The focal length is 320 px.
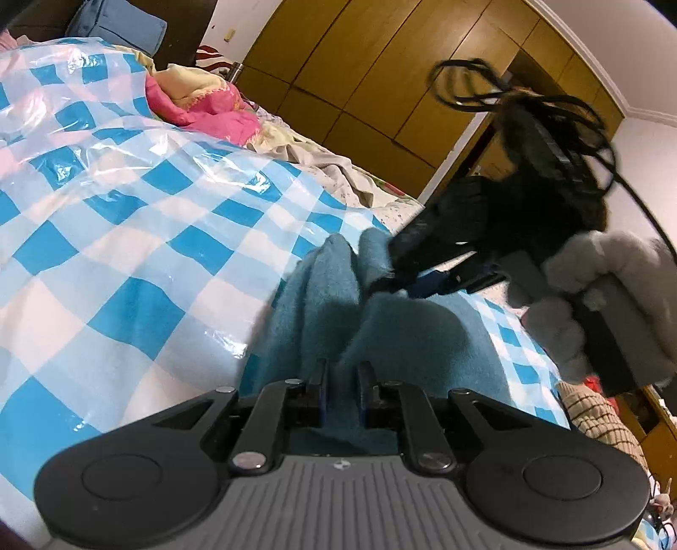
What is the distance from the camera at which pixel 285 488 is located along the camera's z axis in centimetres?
5.2

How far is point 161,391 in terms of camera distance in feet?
0.483

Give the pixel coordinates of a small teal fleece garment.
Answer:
(321,305)

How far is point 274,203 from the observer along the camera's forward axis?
44.3 centimetres

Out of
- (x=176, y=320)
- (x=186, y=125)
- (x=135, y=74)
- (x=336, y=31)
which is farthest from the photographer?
(x=336, y=31)

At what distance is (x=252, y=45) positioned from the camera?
163.3 centimetres

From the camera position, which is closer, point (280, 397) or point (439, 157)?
point (280, 397)

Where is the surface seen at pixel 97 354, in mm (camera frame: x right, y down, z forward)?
(-136, 33, 136)

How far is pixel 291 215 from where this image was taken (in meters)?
0.442

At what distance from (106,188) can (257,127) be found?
0.579 m

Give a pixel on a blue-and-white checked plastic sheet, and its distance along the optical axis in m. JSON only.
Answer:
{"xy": [126, 220], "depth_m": 0.236}

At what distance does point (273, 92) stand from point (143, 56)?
164.1 centimetres

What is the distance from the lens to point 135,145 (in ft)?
1.012

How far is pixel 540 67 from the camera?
1.681 m

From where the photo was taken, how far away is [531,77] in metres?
1.880

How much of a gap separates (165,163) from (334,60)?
1.976m

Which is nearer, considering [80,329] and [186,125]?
[80,329]

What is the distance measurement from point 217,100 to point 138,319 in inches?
26.78

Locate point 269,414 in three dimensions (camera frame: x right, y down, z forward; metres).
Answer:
(-0.019, 0.032, 0.079)
